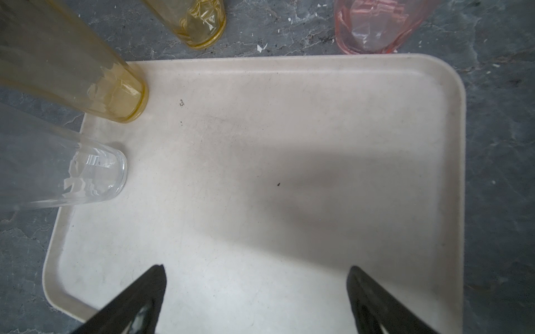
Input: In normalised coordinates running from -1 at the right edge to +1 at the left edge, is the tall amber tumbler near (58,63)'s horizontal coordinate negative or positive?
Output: positive
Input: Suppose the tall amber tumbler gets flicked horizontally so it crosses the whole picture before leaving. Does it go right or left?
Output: right
